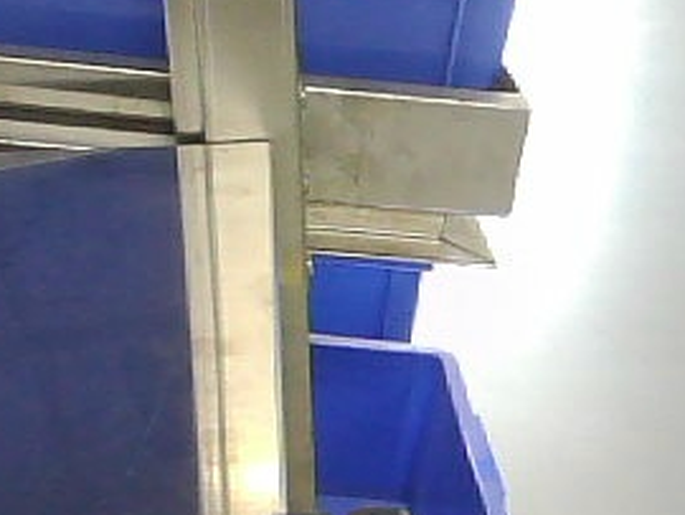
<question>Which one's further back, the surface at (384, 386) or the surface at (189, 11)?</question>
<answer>The surface at (384, 386).</answer>
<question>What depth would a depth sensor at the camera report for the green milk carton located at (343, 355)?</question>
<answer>No green milk carton visible.</answer>
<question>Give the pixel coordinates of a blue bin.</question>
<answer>(412, 462)</answer>
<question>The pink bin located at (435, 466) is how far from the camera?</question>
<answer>Not in this picture.</answer>
